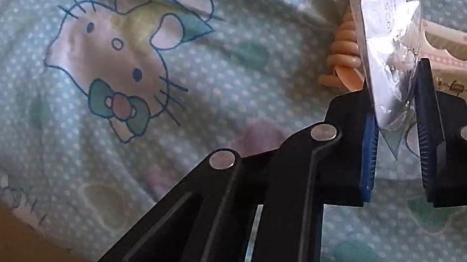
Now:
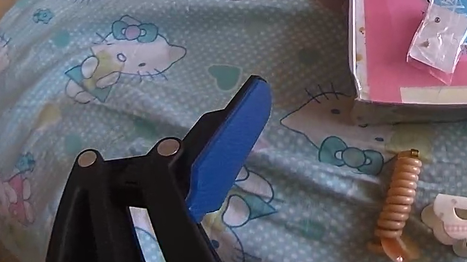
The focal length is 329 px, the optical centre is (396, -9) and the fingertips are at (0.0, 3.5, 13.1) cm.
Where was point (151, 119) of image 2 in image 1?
out of view
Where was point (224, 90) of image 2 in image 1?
out of view
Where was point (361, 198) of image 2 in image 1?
[314, 16]
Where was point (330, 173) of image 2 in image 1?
out of view
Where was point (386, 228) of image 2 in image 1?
[342, 51]
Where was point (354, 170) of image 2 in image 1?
out of view
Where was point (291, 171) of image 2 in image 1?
out of view
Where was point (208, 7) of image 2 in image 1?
out of view
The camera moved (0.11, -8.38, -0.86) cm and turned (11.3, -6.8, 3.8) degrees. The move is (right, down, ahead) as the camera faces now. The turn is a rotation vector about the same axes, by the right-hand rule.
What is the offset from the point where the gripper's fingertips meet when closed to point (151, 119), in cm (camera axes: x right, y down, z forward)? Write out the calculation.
Same point in image 1: out of view, so can't triangulate
Estimated depth ≈ 17.5 cm
Right of the camera ≈ -17.6 cm
Down from the camera ≈ 9.2 cm
From the fingertips = (right, down, depth) − fingertips = (-17.6, 9.2, 17.5) − (0.0, 3.5, 13.1) = (-17.6, 5.7, 4.4) cm
Would the fingertips close on that exact spot? no
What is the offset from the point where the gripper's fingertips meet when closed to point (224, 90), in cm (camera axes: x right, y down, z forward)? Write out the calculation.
Same point in image 1: out of view, so can't triangulate
Estimated depth ≈ 22.1 cm
Right of the camera ≈ -13.3 cm
Down from the camera ≈ 7.6 cm
From the fingertips = (right, down, depth) − fingertips = (-13.3, 7.6, 22.1) − (0.0, 3.5, 13.1) = (-13.3, 4.1, 9.0) cm
Would the fingertips close on that exact spot? no
